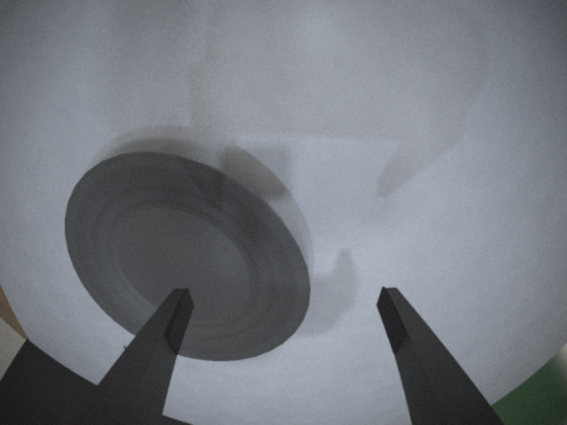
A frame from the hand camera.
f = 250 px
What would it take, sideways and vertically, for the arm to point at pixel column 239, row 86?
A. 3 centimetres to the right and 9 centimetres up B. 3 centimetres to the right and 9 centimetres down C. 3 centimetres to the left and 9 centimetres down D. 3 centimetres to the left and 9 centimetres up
D

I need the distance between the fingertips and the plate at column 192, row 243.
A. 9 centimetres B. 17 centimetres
A

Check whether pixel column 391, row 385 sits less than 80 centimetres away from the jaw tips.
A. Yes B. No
A

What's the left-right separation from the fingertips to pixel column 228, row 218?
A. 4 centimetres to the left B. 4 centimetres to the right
A

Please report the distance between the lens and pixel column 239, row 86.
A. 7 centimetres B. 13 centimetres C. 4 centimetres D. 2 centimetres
B

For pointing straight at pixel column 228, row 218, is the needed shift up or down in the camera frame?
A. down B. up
B

